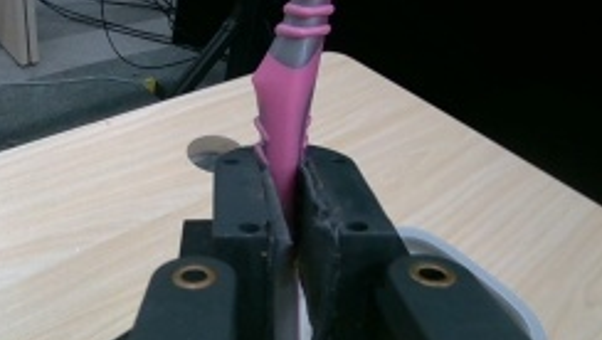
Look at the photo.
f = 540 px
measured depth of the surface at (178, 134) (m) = 0.45
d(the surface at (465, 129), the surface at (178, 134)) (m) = 0.29
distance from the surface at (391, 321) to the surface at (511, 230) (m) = 0.41
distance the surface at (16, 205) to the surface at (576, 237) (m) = 0.43
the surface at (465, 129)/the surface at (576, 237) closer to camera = surface at (576, 237)
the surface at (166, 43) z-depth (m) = 1.84
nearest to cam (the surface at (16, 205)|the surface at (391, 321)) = surface at (391, 321)
